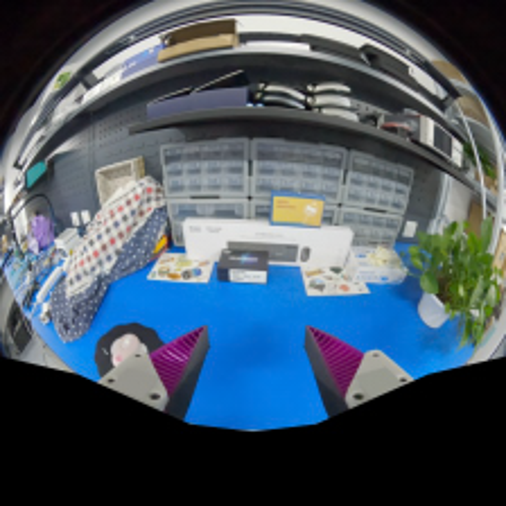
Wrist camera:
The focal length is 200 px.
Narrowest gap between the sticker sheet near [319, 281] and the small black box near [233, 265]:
10.9 centimetres
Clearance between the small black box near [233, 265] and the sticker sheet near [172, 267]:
3.8 centimetres
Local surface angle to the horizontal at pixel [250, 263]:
4 deg
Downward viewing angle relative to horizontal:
33 deg
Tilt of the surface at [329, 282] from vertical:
89 deg
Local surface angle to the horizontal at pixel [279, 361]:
0 deg
